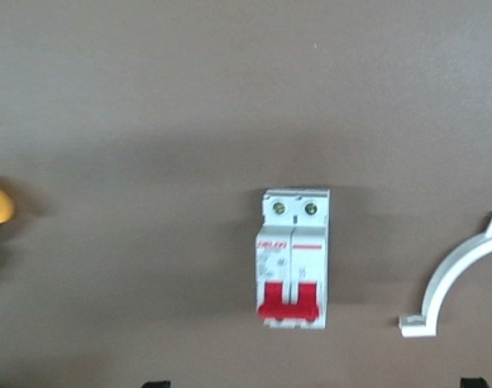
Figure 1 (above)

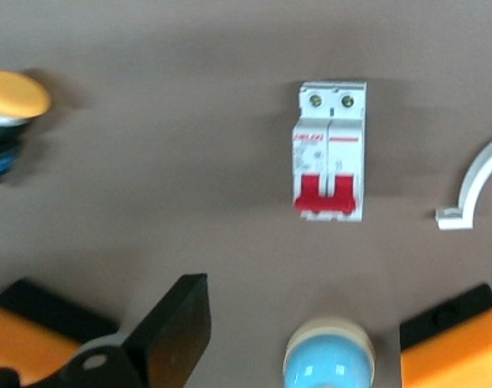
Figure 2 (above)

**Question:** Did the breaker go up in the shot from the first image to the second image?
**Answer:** yes

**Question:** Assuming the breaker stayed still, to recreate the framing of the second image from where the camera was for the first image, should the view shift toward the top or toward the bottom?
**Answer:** toward the bottom

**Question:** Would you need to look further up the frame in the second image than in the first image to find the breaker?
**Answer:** yes

